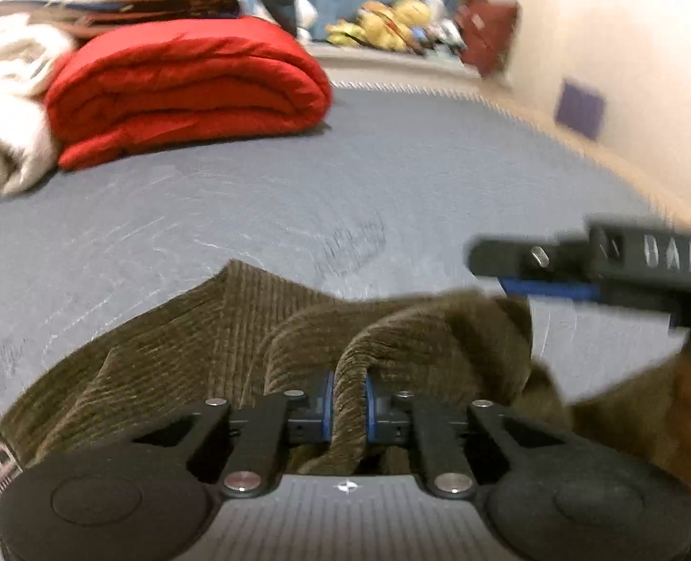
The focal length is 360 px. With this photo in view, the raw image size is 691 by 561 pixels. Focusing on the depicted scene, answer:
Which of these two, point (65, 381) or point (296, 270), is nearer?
point (65, 381)

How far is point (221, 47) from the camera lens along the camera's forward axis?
19.39 inches

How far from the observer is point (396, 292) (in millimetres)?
334

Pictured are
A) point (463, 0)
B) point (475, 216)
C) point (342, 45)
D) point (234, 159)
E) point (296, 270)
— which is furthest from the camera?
point (463, 0)

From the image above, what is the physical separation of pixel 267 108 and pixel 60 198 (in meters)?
0.419

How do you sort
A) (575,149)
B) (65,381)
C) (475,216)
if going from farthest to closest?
(575,149)
(475,216)
(65,381)

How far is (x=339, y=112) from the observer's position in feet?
2.825

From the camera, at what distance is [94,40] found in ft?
1.494

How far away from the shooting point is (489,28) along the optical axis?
111.8cm

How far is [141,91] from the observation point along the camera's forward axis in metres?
0.501

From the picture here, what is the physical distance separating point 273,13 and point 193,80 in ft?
1.031

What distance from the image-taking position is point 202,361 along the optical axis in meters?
0.238

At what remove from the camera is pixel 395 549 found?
0.141 feet

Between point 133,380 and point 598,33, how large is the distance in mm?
1787

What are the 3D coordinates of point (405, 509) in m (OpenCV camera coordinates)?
(0.010, 0.040, 0.052)

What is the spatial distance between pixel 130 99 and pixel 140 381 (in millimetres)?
550

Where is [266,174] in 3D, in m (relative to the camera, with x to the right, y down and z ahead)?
(-0.120, -0.162, 0.523)

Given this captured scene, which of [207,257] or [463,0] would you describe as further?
[463,0]

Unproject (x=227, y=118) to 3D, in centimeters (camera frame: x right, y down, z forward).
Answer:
(-22.5, -30.9, 60.9)

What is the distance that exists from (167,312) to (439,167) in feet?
1.696

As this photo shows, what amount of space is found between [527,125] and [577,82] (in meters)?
0.349

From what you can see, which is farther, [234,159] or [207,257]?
[234,159]

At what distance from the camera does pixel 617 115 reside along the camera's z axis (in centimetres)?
100.4
